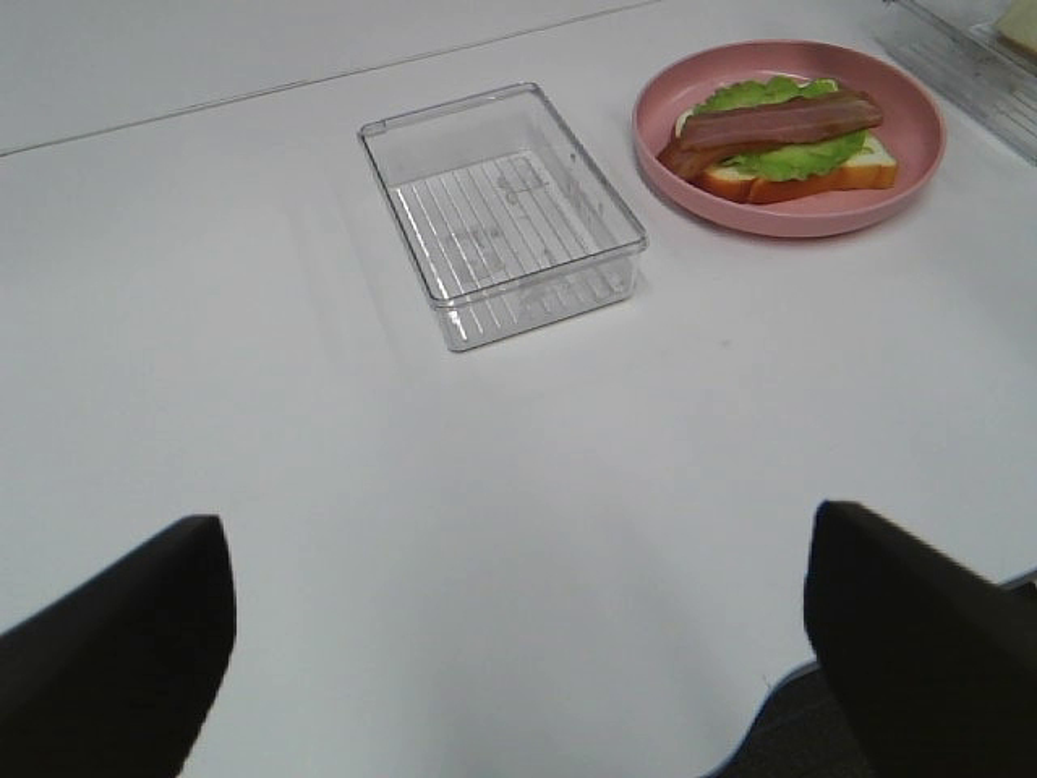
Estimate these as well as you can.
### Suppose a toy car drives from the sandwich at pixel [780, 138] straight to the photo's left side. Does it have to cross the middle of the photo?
Yes

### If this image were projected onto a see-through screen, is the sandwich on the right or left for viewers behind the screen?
Left

